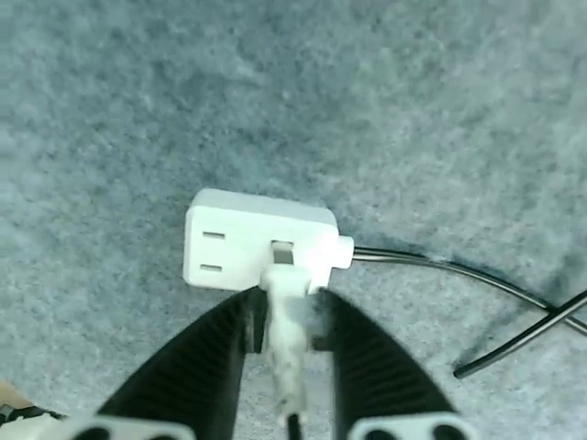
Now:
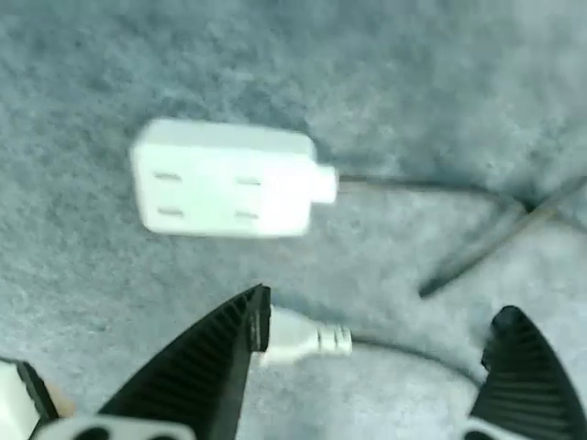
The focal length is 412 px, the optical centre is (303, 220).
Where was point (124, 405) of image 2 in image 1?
on the gripper
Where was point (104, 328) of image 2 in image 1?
hidden
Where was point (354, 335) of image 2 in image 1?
hidden
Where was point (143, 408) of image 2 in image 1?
on the gripper
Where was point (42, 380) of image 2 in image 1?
out of view
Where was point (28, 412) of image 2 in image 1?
out of view
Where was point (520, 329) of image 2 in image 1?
on the gripper
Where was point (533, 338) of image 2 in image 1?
on the gripper
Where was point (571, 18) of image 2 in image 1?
out of view
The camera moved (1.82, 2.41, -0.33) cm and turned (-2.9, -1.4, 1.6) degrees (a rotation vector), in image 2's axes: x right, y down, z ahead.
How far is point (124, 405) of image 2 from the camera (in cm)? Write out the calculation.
In image 1: it moves with the camera, so can't triangulate
Estimated depth ~ 7.9 cm
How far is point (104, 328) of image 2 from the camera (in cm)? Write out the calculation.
In image 1: hidden, so can't triangulate
Estimated depth ~ 17.8 cm
